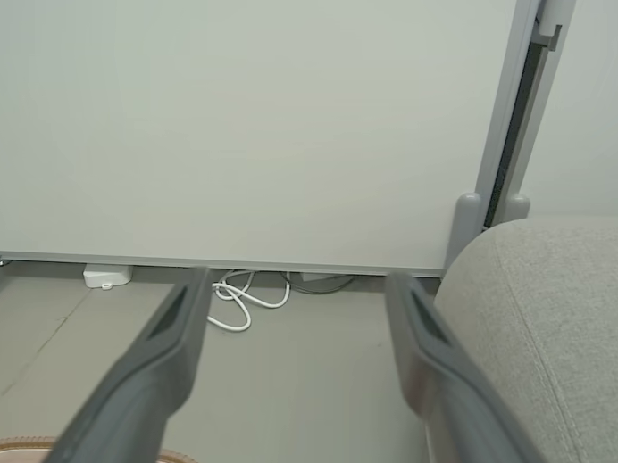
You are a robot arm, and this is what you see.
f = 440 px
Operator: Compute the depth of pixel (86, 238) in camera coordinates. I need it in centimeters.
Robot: around 85.4 cm
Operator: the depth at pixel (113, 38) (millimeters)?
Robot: around 656 mm
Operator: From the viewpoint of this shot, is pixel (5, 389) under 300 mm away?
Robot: no
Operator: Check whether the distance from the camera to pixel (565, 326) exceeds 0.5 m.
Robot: no
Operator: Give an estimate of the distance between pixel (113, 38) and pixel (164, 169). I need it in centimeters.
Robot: around 21.4 cm
